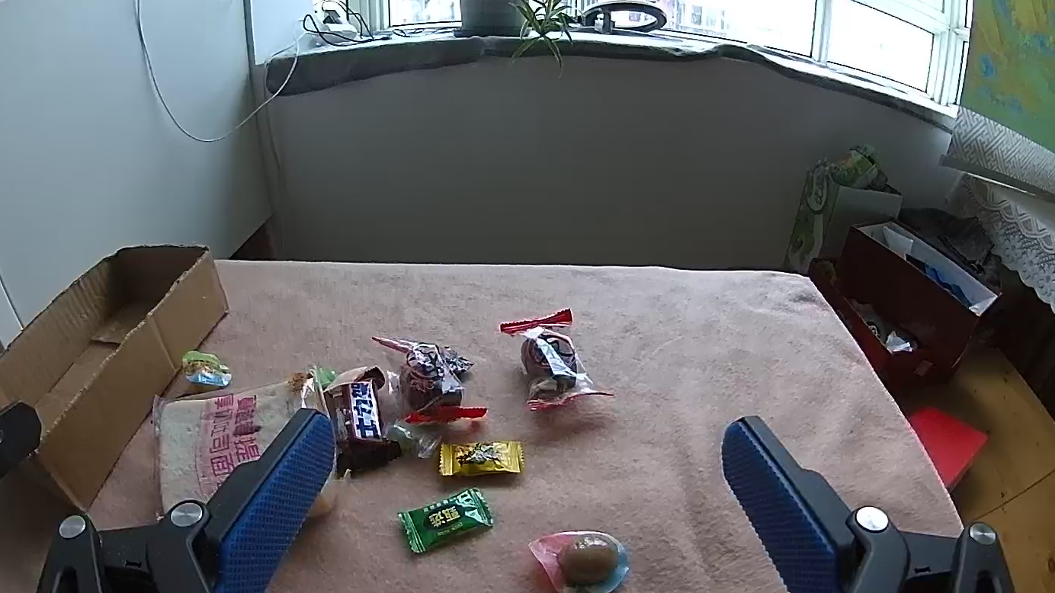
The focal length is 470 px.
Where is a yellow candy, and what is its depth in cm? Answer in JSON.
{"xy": [480, 458], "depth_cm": 25.0}
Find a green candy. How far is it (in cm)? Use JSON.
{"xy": [445, 518], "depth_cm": 21.7}
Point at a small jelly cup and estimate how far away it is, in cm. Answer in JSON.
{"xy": [206, 370], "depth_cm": 28.5}
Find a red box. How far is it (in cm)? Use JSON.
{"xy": [912, 303], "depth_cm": 57.6}
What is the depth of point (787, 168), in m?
0.809
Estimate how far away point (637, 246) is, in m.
0.897
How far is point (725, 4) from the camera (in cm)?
128.2
